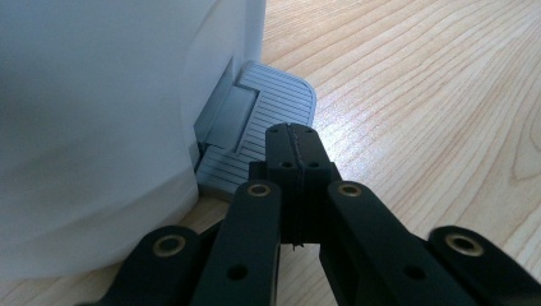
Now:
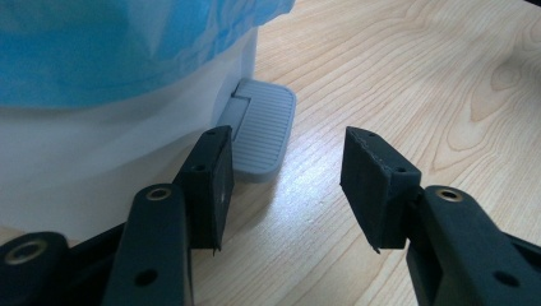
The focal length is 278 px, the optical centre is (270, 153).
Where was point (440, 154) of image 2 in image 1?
[523, 157]
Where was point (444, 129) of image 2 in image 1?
[525, 121]
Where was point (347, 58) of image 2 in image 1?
[389, 23]
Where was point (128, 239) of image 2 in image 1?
on the gripper
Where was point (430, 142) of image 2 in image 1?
[507, 139]
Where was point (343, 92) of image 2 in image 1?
[385, 68]
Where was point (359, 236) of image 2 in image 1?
hidden
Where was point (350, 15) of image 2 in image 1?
out of view
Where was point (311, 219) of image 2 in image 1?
hidden
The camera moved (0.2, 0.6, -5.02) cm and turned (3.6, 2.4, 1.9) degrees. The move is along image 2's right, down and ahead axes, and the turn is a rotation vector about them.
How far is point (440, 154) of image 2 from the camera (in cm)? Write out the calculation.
Same point in image 1: (523, 157)
Lens distortion: small
Without the rotation = (523, 157) rotated by (-3.6, -2.4, -1.9) degrees = (503, 166)
Parallax in x = 503 - 440 = 63 px
Pixels from centre = 503 - 270 = 233 px
Depth = (focal length × move right - pixels from centre × move ahead) / parallax = (278 × 0.2 - 233 × (-5.02)) / 63 = (55.6 - (-1169.66)) / 63 = 1225.26 / 63 = 19.4 cm
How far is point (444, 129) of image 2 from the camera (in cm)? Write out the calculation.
Same point in image 1: (525, 121)
Lens distortion: small
Without the rotation = (525, 121) rotated by (-3.6, -2.4, -1.9) degrees = (502, 132)
Parallax in x = 502 - 444 = 58 px
Pixels from centre = 502 - 270 = 232 px
Depth = (focal length × move right - pixels from centre × move ahead) / parallax = (278 × 0.2 - 232 × (-5.02)) / 58 = (55.6 - (-1164.64)) / 58 = 1220.24 / 58 = 21.0 cm
